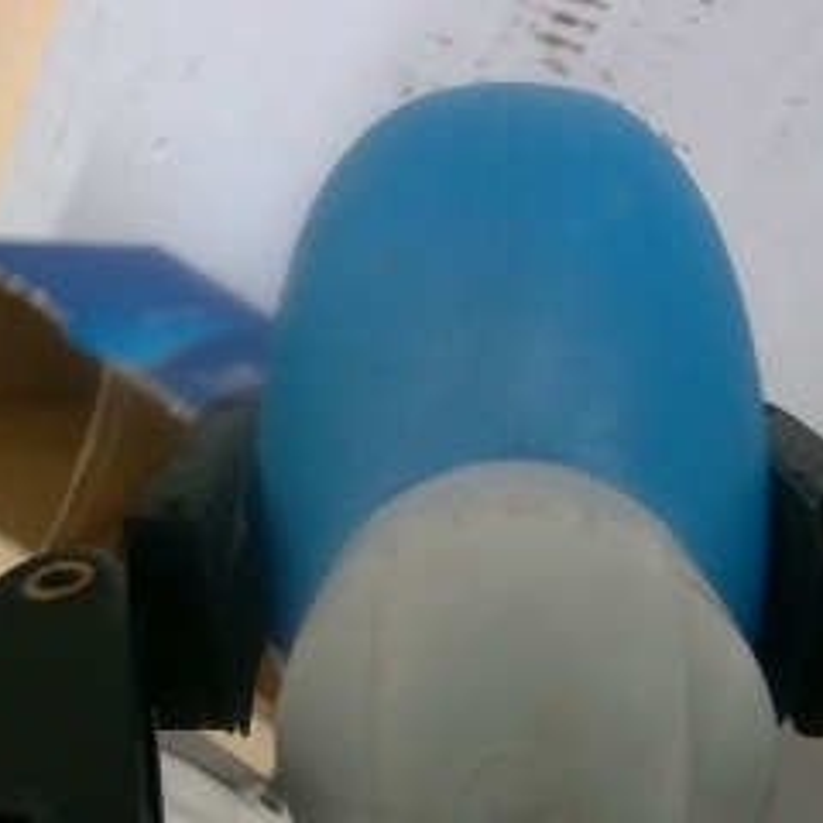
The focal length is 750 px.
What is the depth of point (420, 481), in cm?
7.4
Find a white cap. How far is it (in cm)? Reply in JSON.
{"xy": [526, 684], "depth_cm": 5.5}
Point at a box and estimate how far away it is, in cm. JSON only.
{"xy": [25, 334], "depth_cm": 39.4}
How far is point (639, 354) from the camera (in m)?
0.08
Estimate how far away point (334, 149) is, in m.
0.41
